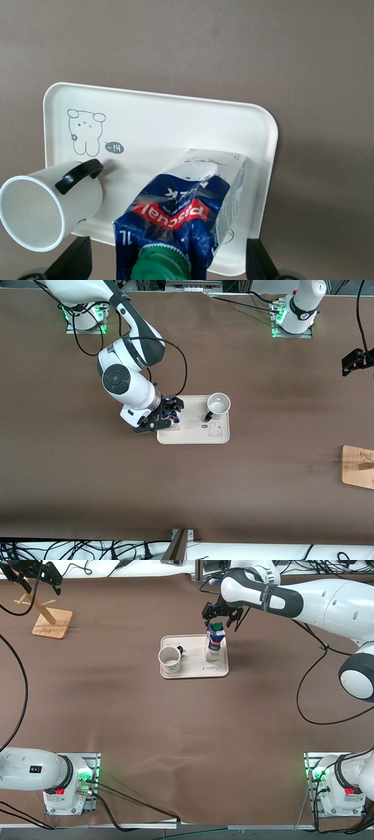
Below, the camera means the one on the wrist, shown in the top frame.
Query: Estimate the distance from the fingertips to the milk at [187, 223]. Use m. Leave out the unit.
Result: 0.025
